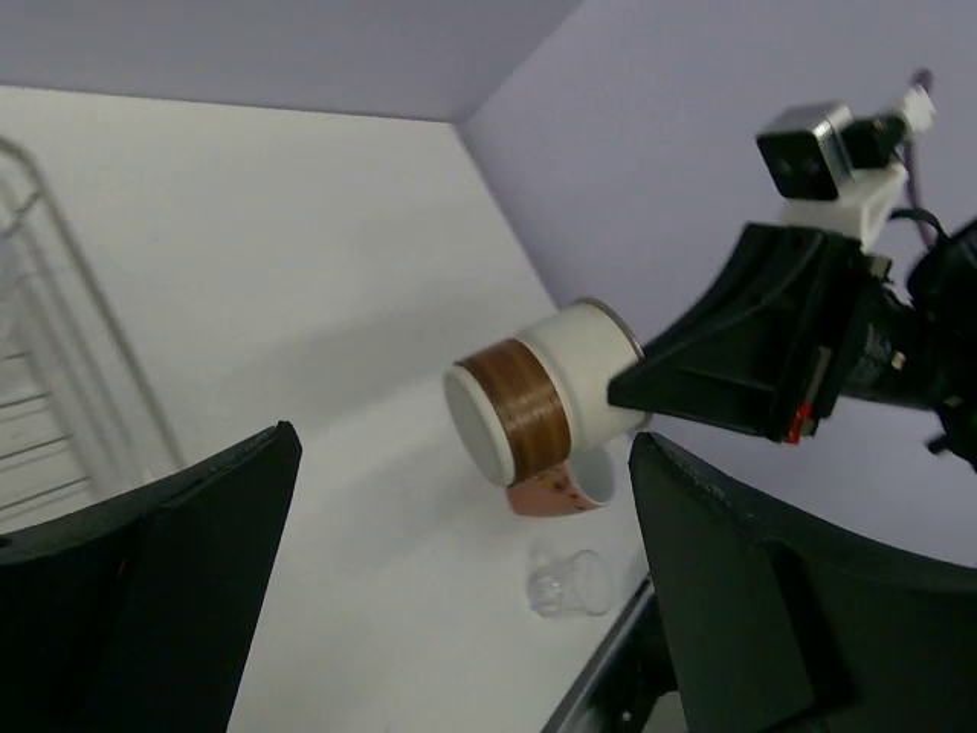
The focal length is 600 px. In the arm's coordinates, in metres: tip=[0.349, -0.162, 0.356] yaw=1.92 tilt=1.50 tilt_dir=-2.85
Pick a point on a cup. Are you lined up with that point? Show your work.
Cup: pixel (527, 397)
Going straight down, the gripper lands at: (116, 633)
Error right in the picture ≈ 0.089 m
Error up in the picture ≈ 0.080 m
Picture right, in the arm's axes = (cos(yaw), sin(yaw)) = (cos(1.92), sin(1.92)) = (-0.342, 0.940)
Picture up, in the arm's axes = (-sin(yaw), cos(yaw)) = (-0.940, -0.342)
Move = error right × picture right + error up × picture up = 0.089 × (-0.342, 0.940) + 0.080 × (-0.940, -0.342) = (-0.106, 0.056) m
New position = tip + move = (0.349, -0.162) + (-0.106, 0.056) = (0.243, -0.106) m
Distance to move = √((-0.106)² + 0.056²) = 0.120 m
Lined up (within 0.02 m)? 0.120 ≥ 0.02, so no
